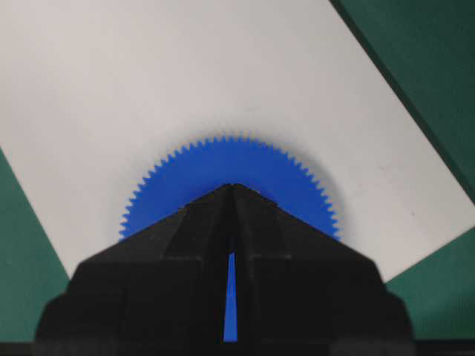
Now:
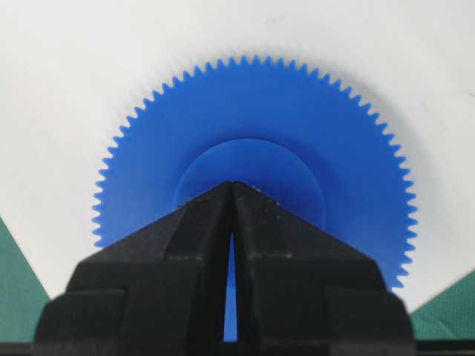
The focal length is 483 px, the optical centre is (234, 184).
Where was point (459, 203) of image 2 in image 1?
[371, 241]
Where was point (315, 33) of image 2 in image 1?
[279, 121]
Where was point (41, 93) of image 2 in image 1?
[87, 148]
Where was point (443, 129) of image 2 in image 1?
[361, 190]
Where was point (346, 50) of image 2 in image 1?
[298, 134]
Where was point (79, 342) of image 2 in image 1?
on the gripper
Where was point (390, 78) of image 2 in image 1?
[327, 154]
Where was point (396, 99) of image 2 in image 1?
[331, 168]
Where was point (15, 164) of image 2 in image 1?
[63, 196]
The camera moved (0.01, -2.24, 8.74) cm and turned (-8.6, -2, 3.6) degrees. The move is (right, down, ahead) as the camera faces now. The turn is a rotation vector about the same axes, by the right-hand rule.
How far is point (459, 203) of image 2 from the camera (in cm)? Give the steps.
Same point in image 1: (371, 241)
Lens distortion: small
With the camera's turn undone = (371, 241) rotated by (8.6, 2, -3.6) degrees = (390, 159)
Shift in x = 390 - 459 = -69 px
Pixels from centre = 390 - 234 = 156 px
Depth = (focal length · move right - pixels from centre · move ahead) / shift = (483 · 0.01 - 156 · 8.74) / (-69) = (4.83 - 1363.44) / (-69) = -1358.61 / (-69) = 19.7 cm
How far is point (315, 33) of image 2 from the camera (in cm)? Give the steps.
Same point in image 1: (279, 121)
Lens distortion: small
With the camera's turn undone = (279, 121) rotated by (8.6, 2, -3.6) degrees = (291, 41)
Shift in x = 291 - 315 = -24 px
Pixels from centre = 291 - 234 = 57 px
Depth = (focal length · move right - pixels from centre · move ahead) / shift = (483 · 0.01 - 57 · 8.74) / (-24) = (4.83 - 498.18) / (-24) = -493.35 / (-24) = 20.6 cm
